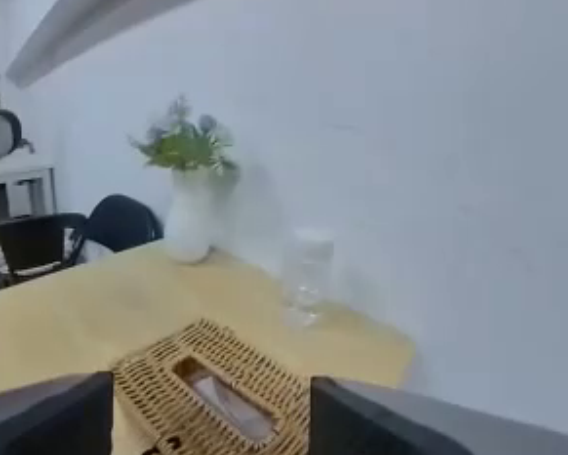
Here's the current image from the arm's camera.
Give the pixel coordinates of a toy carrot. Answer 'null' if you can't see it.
null
Estimate, in the real 3D scene, the distance from point (x=213, y=16) to point (x=336, y=43). Use meters. Number only.
0.307
